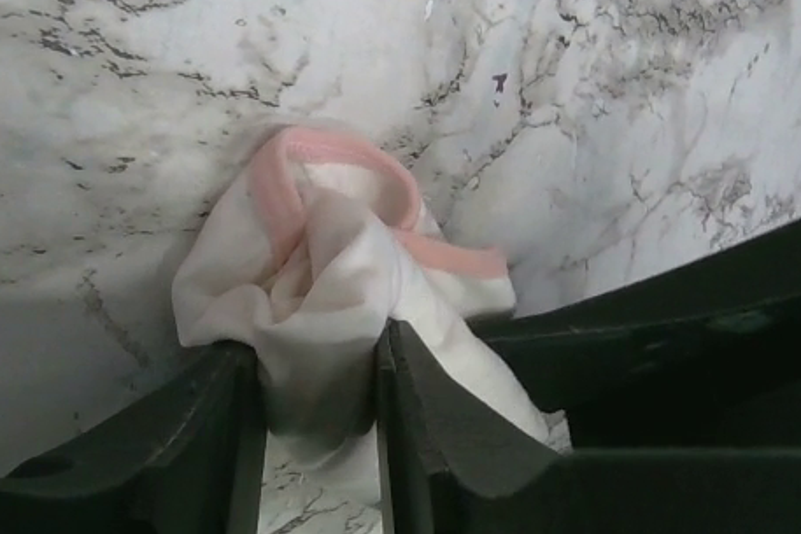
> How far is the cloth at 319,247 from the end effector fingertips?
~2.6 cm
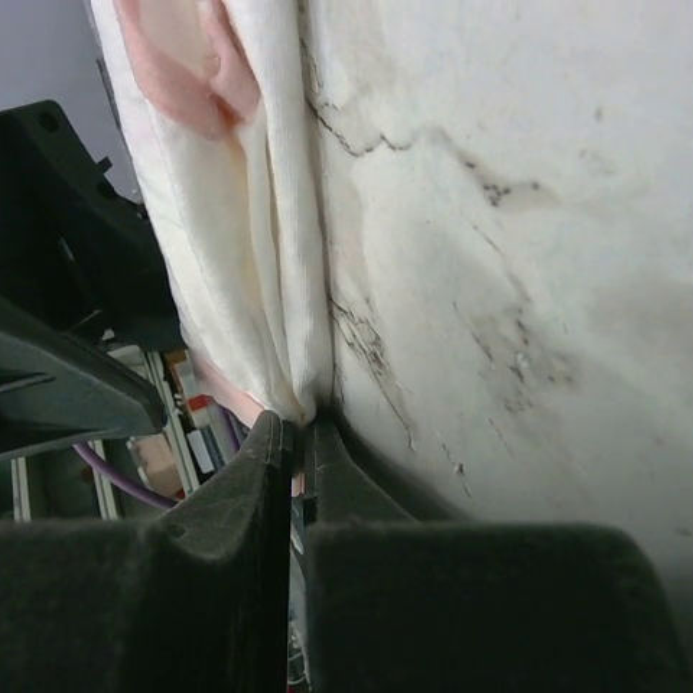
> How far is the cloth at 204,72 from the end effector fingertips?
~8.7 cm
